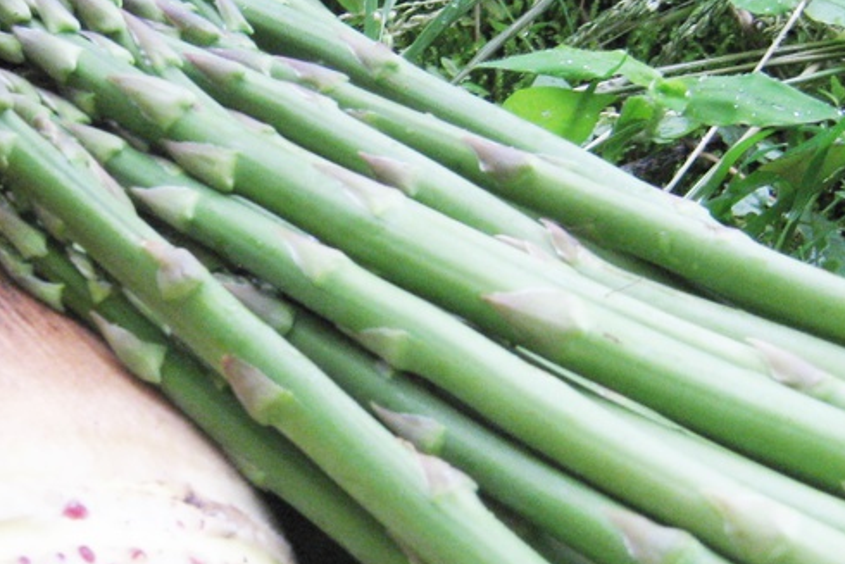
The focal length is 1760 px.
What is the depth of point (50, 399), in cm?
29.4
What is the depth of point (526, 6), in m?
0.453
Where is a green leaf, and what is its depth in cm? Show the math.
Location: (578, 66)
Edges: (485, 64), (661, 76)
Size in pixels = √((661 − 485)² + (76 − 64)²) = 176 px
True size ≈ 3.7 cm
Depth = focal length × true size / size in pixels = 1760 × 3.7 / 176 = 37.0 cm
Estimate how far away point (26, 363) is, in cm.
30.0
